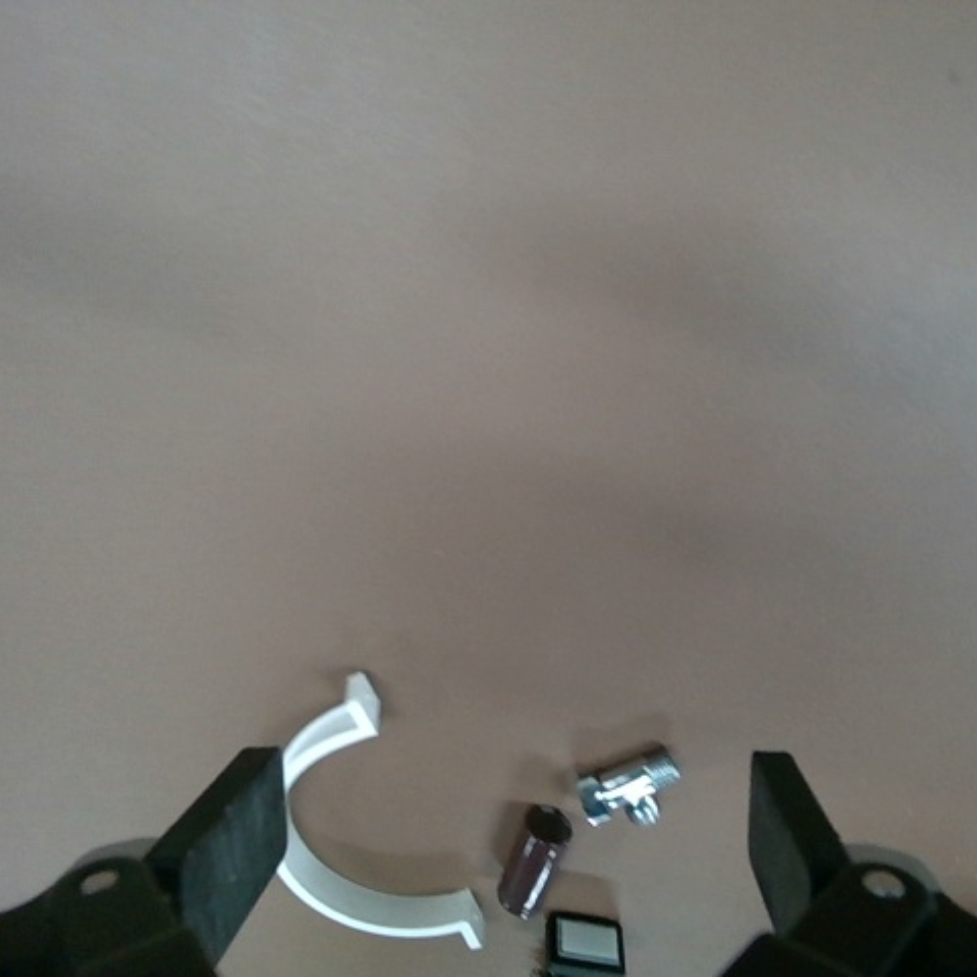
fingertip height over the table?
24.0 centimeters.

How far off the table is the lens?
36.9 centimeters.

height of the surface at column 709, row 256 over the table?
0.0 centimeters.

